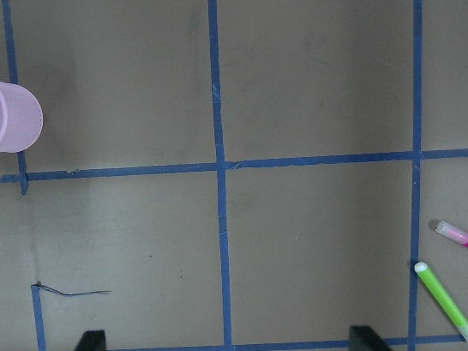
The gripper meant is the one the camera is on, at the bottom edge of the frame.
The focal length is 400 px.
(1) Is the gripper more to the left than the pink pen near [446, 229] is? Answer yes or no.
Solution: Yes
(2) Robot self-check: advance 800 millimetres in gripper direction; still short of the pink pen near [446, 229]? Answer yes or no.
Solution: No
